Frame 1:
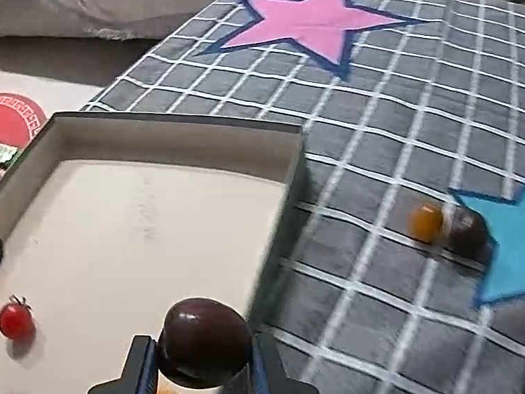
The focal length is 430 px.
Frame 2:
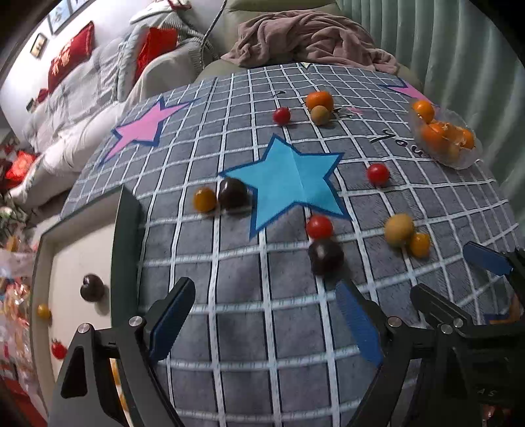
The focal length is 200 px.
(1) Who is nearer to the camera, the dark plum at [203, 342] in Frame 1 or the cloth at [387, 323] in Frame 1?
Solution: It's the dark plum.
